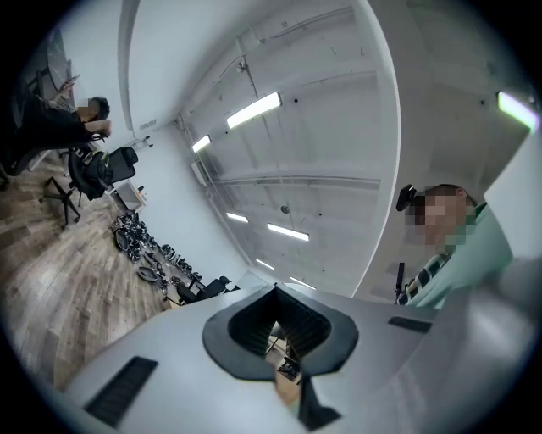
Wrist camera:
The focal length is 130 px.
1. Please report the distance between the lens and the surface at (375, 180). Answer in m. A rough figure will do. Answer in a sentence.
The surface at (375, 180) is at a depth of 1.73 m.
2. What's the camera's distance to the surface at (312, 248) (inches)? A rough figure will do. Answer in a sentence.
The surface at (312, 248) has a depth from the camera of 176 in.
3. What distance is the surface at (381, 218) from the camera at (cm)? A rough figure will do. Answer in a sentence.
The camera is separated from the surface at (381, 218) by 212 cm.
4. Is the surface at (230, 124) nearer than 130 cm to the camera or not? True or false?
False
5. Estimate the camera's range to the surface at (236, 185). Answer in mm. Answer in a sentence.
The z-distance from the camera to the surface at (236, 185) is 4358 mm.
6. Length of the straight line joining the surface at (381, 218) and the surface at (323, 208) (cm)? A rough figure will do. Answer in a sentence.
The Euclidean distance from the surface at (381, 218) to the surface at (323, 208) measures 134 cm.
